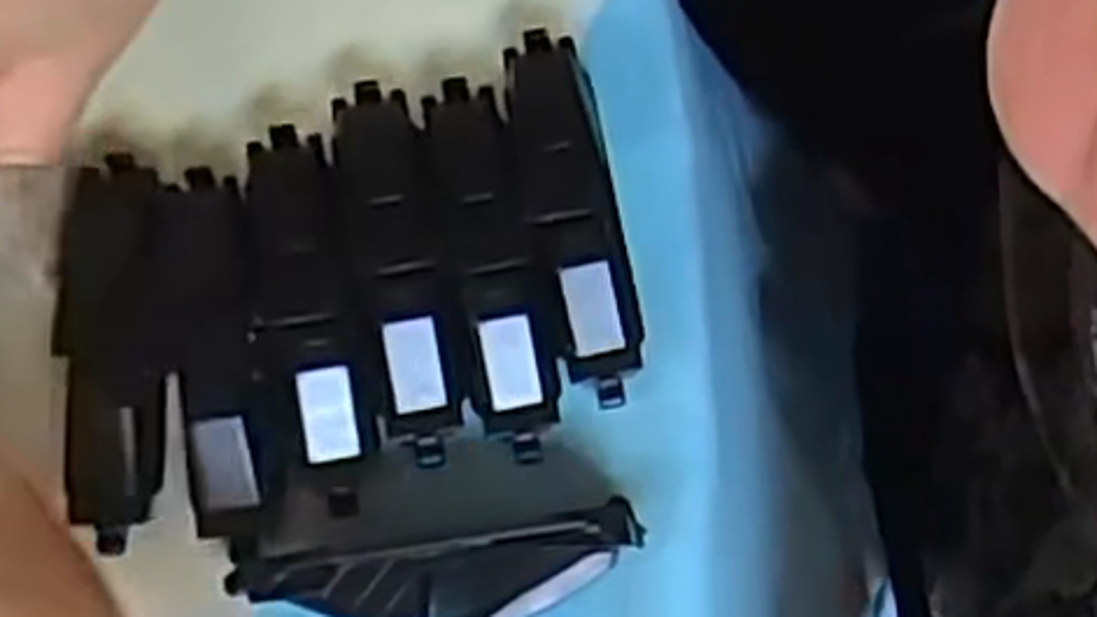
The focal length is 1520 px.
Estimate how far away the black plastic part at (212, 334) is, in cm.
31.0
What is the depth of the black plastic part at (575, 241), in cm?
32.3
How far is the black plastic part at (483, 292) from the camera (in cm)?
31.9
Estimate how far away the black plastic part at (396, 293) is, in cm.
31.7
